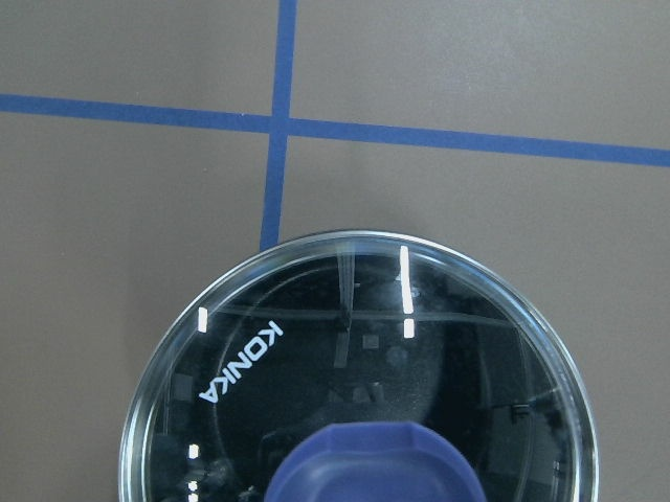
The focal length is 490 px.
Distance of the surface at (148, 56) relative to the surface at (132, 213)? Looks like 9.0 centimetres.
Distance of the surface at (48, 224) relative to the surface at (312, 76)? Looks like 16.9 centimetres.
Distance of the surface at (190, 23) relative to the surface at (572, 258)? Looks like 25.5 centimetres.
